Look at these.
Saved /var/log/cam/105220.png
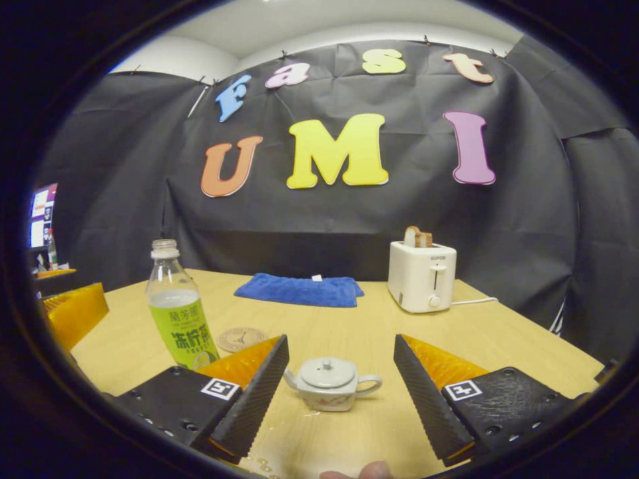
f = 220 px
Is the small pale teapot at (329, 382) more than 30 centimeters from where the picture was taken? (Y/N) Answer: N
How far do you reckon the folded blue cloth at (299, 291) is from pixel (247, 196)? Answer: 50.3 centimeters
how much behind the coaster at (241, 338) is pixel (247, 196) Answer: 52.3 centimeters
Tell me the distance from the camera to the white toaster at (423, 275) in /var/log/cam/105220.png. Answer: 42.2 centimeters
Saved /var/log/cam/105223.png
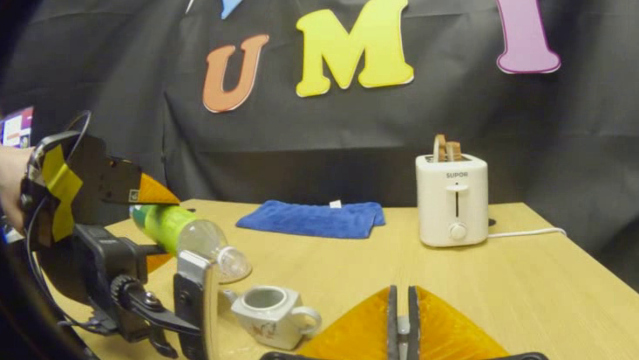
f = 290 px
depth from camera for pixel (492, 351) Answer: 6.7 centimeters
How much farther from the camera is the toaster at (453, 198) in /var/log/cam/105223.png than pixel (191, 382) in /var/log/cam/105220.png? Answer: 36.5 centimeters
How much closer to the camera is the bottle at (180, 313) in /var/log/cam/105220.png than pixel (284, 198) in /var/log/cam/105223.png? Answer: 77.6 centimeters
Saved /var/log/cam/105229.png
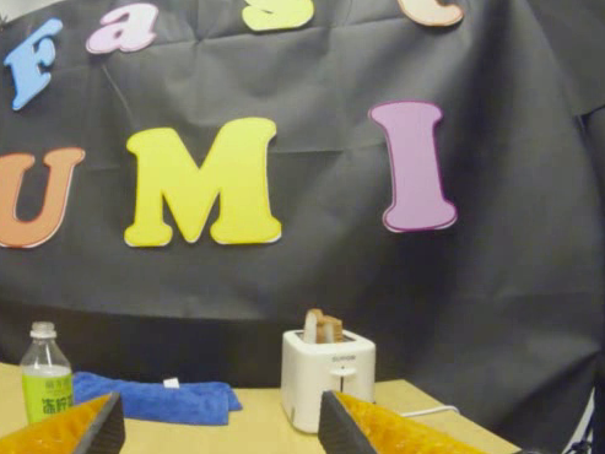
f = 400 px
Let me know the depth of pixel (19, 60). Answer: 107.4 centimeters
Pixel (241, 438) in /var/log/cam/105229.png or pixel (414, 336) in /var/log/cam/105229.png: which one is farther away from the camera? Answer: pixel (414, 336) in /var/log/cam/105229.png
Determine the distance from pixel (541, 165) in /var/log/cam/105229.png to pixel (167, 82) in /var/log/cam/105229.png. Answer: 93.7 centimeters
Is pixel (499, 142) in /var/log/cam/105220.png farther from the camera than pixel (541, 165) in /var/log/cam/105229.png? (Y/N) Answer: N
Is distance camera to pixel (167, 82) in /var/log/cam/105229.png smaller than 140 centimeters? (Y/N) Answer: Y
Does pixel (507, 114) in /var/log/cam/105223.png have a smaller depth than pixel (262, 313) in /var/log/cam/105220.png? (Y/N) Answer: N
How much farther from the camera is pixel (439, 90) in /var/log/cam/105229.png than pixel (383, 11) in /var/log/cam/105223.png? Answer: 16.9 centimeters
